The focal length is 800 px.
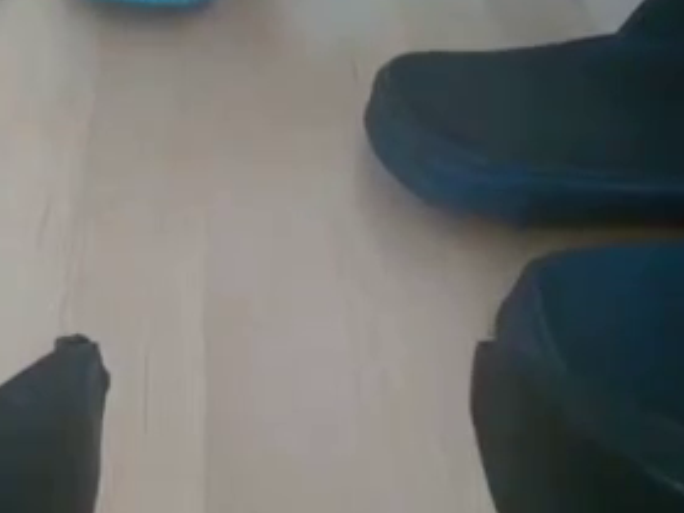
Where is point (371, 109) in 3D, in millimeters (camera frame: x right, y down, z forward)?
(10, -57, 316)

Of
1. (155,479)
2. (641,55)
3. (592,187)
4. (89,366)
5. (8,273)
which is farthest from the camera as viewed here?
(641,55)

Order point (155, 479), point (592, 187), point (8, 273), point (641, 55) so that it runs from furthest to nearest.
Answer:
1. point (641, 55)
2. point (592, 187)
3. point (8, 273)
4. point (155, 479)

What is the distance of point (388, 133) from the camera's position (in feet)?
0.998

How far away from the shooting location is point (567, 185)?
29.4 cm

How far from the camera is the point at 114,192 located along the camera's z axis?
292 millimetres

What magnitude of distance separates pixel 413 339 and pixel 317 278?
0.039 m

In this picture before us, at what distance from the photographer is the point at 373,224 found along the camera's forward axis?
302mm

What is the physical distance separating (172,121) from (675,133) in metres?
0.194

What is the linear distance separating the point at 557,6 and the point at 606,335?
23.4 cm

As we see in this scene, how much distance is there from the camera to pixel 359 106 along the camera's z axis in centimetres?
34.7

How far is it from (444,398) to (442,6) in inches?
9.03

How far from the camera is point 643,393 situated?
0.237m

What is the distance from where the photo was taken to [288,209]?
30.0cm

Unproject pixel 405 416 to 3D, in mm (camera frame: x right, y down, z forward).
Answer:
(18, 49, 249)

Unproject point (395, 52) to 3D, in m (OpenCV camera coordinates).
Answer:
(0.023, -0.095, 0.379)

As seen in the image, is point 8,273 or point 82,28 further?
point 82,28

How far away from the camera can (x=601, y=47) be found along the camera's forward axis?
0.356 metres

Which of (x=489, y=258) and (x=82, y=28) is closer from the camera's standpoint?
(x=489, y=258)

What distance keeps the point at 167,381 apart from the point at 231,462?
33mm

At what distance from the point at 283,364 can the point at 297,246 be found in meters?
0.052

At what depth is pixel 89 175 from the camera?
0.972ft

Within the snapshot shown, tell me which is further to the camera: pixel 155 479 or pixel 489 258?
pixel 489 258
